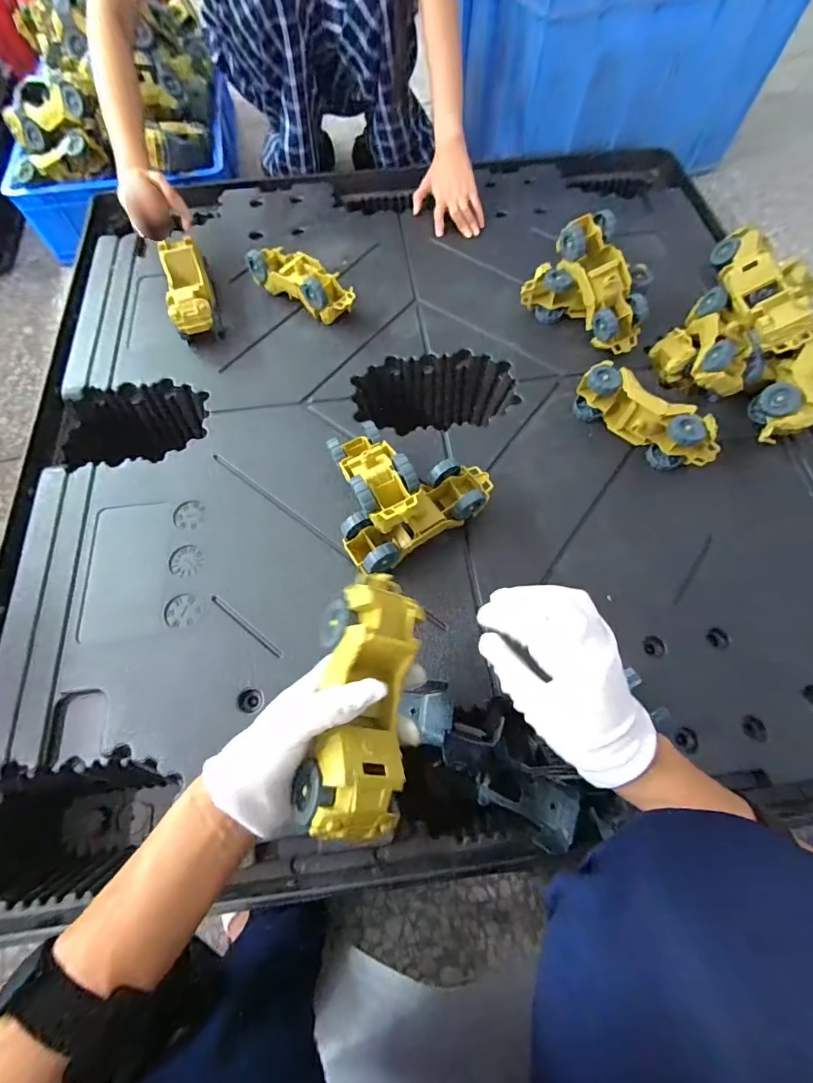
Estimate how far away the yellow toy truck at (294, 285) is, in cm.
65.8
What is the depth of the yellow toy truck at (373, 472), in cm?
47.5
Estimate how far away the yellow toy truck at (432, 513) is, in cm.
50.0
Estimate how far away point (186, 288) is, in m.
0.62
